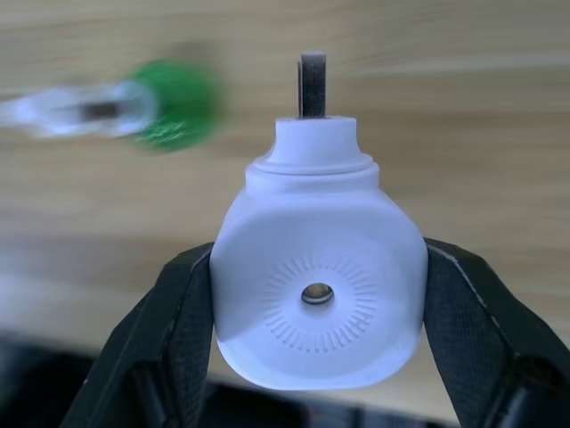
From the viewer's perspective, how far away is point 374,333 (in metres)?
0.091

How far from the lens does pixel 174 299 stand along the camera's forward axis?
0.221ft

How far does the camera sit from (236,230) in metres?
0.083

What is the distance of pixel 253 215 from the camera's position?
0.081 m

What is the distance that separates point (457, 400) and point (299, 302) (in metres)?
0.041

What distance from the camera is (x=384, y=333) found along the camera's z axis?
0.091 meters

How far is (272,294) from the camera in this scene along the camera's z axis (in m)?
0.090

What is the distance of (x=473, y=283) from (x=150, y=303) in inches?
2.51

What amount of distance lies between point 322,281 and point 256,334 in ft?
0.074

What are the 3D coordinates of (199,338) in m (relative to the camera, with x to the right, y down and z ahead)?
(-0.019, 0.027, 0.076)

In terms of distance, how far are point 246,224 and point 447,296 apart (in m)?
0.049

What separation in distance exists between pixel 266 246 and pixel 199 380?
33 millimetres

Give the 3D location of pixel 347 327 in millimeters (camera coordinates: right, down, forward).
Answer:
(17, 30, 92)

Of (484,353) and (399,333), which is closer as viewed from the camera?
(484,353)

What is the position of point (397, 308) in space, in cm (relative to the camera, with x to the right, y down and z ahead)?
(2.9, 2.5, 9.0)

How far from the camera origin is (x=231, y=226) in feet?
0.275

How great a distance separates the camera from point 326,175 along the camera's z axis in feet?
0.265

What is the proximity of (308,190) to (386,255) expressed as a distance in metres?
0.024

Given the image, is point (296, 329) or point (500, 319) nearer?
point (500, 319)

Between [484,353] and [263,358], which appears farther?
[263,358]

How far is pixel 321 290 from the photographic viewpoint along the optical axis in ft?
0.306
